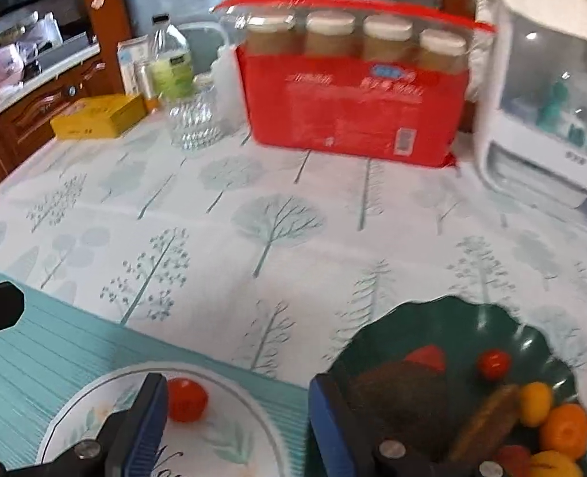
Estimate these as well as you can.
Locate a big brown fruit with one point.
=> (397,405)
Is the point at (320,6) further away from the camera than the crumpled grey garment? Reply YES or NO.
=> I can't answer that: there isn't a crumpled grey garment in the photo.
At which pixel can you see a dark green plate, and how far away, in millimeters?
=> (456,316), 263 mm
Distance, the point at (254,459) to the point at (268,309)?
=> The vector from the point at (254,459) to the point at (268,309) has a length of 127 mm.
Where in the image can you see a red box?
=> (352,107)
